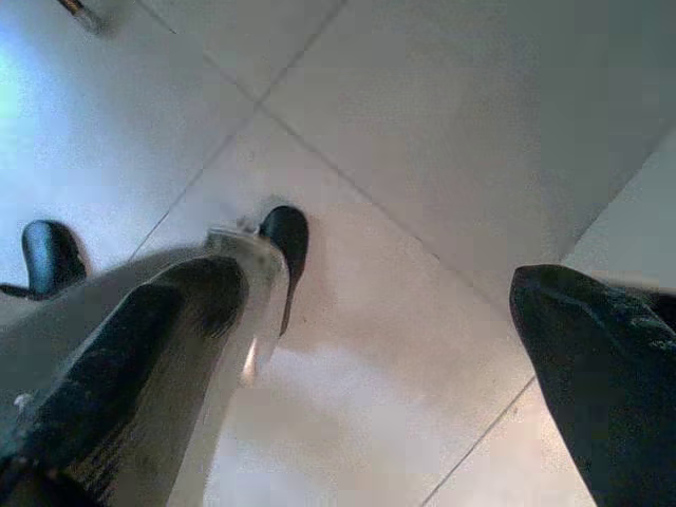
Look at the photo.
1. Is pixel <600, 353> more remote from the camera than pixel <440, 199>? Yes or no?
No
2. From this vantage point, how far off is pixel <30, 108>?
Approximately 23in
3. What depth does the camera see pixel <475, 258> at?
Approximately 24in
